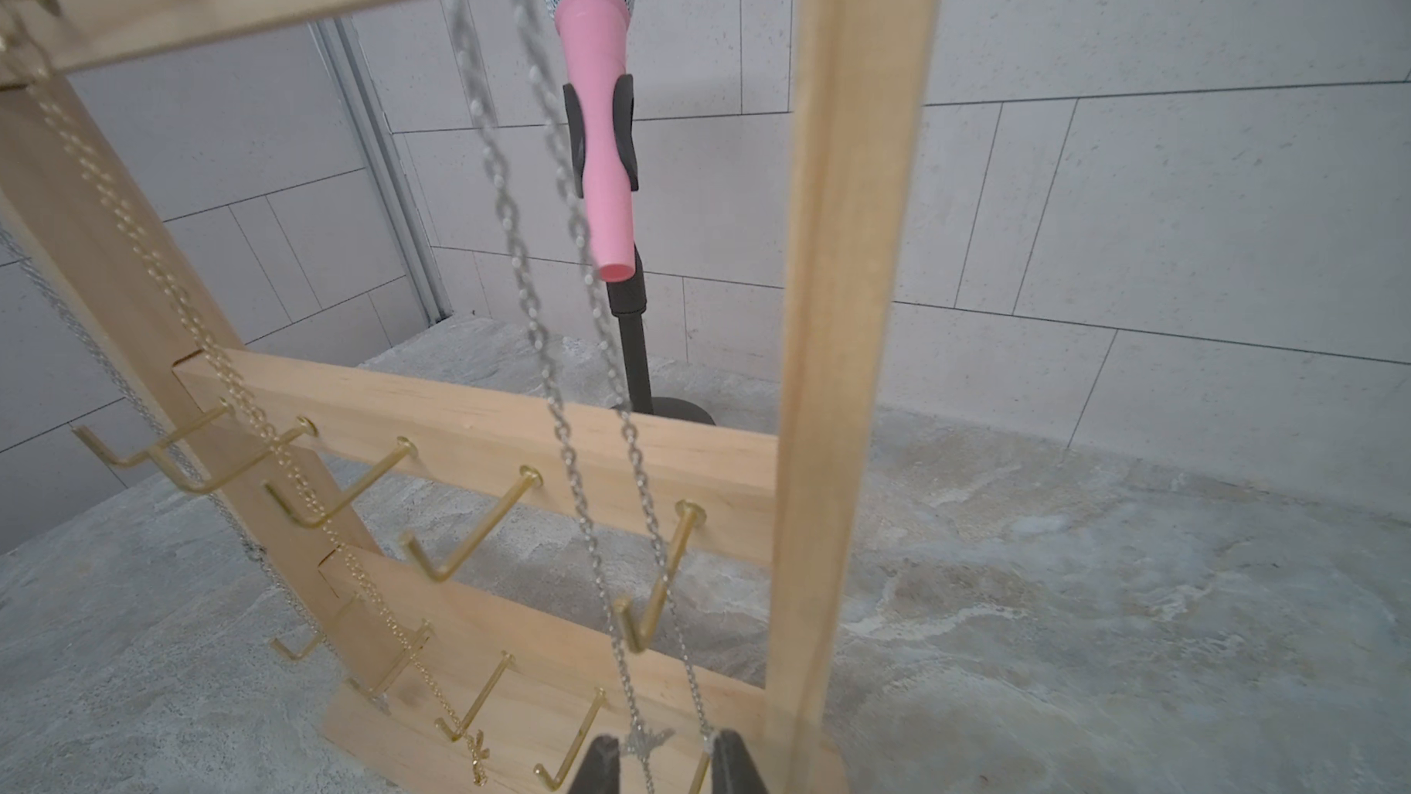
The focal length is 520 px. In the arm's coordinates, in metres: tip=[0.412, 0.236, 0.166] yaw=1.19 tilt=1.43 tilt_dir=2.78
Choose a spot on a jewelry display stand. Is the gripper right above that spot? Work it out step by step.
Jewelry display stand: pixel (834, 370)
Spot straight below the gripper: below the image
Gap right in the image: about 0.030 m
Gap up in the image: about 0.011 m
Image right, in the arm's axes = (cos(yaw), sin(yaw)) = (cos(1.19), sin(1.19)) = (0.372, 0.928)
Image up, in the arm's axes = (-sin(yaw), cos(yaw)) = (-0.928, 0.372)
Move = gap right * image right + gap up * image up = 0.030 * (0.372, 0.928) + 0.011 * (-0.928, 0.372) = (0.001, 0.032) m
Target = tip + move = (0.412, 0.236) + (0.001, 0.032) = (0.413, 0.268) m
Distance to move = sqrt(0.001^2 + 0.032^2) = 0.032 m
Lined up (within 0.02 m)? 0.032 >= 0.02, so no
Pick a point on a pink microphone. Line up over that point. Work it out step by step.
Pink microphone: pixel (598, 127)
Spot straight below the gripper: below the image
Gap right in the image: about -0.026 m
Gap up in the image: about 0.253 m
Image right, in the arm's axes = (cos(yaw), sin(yaw)) = (cos(1.19), sin(1.19)) = (0.372, 0.928)
Image up, in the arm's axes = (-sin(yaw), cos(yaw)) = (-0.928, 0.372)
Move = gap right * image right + gap up * image up = -0.026 * (0.372, 0.928) + 0.253 * (-0.928, 0.372) = (-0.244, 0.070) m
Target = tip + move = (0.412, 0.236) + (-0.244, 0.070) = (0.168, 0.306) m
Distance to move = sqrt((-0.244)^2 + 0.070^2) = 0.254 m
Already lined up (within 0.02 m)? 0.254 >= 0.02, so no
